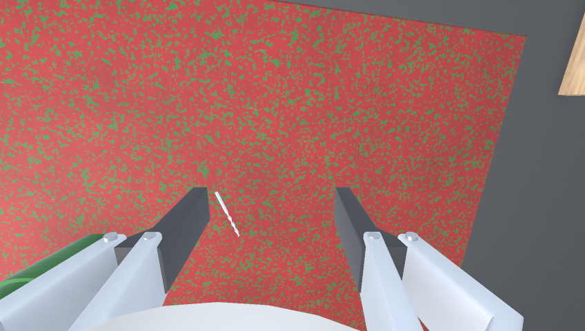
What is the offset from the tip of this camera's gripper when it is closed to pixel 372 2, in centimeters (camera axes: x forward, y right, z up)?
(69.7, 27.8, 56.2)

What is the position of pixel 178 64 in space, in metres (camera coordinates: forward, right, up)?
(0.241, -0.106, 0.094)

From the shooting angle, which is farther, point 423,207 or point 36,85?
point 423,207

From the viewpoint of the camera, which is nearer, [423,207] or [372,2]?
[423,207]

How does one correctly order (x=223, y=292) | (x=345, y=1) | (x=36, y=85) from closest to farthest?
(x=36, y=85) → (x=223, y=292) → (x=345, y=1)

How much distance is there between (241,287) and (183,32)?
0.920ft

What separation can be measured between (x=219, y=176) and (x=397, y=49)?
0.223m

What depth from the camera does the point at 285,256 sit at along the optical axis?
0.306 m

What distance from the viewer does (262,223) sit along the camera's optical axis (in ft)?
0.958

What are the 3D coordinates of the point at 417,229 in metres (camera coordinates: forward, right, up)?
(0.318, 0.153, -0.079)

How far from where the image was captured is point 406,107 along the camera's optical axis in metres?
0.277

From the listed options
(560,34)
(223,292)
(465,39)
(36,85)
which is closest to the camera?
(36,85)

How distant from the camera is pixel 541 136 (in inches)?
41.67

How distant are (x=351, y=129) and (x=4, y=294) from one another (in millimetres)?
334

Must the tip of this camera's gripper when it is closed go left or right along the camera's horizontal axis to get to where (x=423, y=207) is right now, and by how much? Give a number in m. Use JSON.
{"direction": "right", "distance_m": 0.170}

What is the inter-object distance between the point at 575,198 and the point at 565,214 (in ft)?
0.275

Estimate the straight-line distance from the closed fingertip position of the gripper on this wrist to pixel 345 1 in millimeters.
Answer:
906

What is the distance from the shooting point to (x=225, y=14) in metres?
0.235

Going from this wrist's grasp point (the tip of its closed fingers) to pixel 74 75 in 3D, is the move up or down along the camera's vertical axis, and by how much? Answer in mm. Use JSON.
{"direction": "up", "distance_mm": 105}

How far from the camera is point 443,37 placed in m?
0.263

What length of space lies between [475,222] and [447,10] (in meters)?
0.857

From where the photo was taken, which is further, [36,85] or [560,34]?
[560,34]

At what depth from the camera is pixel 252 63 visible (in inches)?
9.77

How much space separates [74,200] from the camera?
0.858 ft

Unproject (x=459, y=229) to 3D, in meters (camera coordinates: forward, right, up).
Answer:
(0.325, 0.209, -0.080)

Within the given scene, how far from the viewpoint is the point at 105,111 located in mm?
244

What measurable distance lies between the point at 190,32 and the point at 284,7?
89 mm
